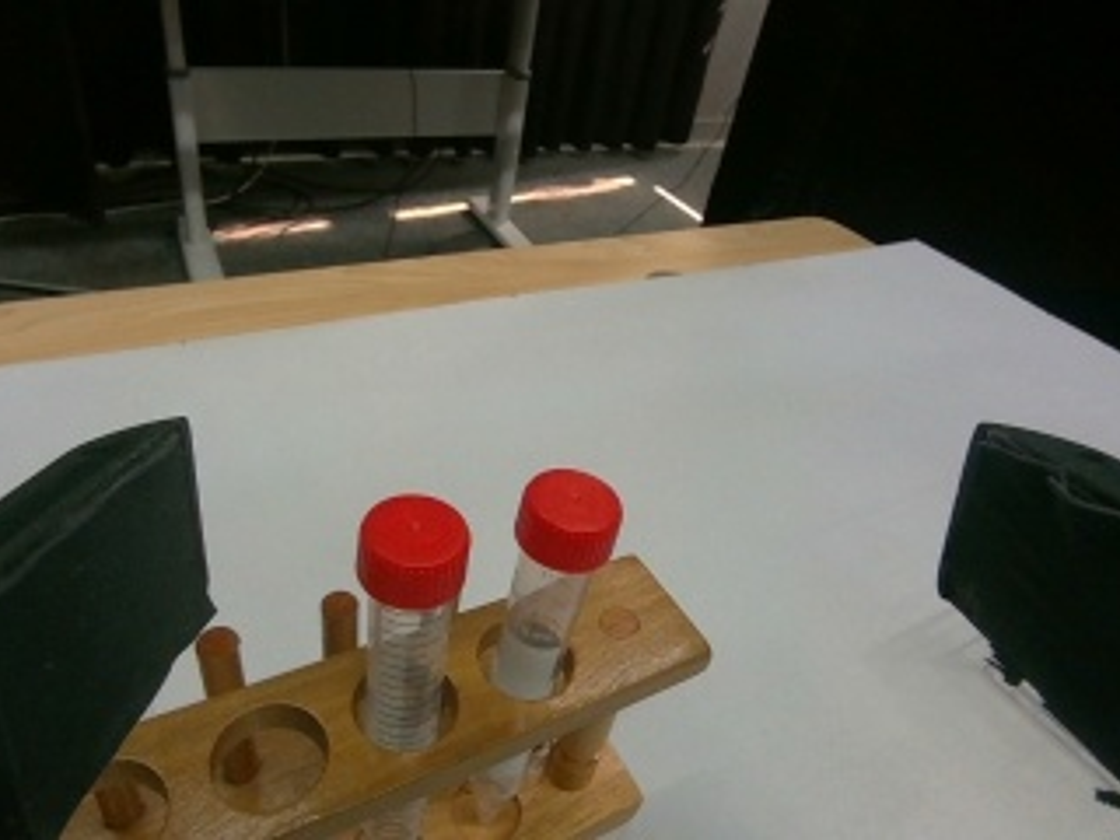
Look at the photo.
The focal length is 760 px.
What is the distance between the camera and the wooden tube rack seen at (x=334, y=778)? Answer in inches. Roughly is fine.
6in
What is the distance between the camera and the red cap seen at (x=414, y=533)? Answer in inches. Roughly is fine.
6in
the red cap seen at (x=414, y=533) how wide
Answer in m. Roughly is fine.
0.02m
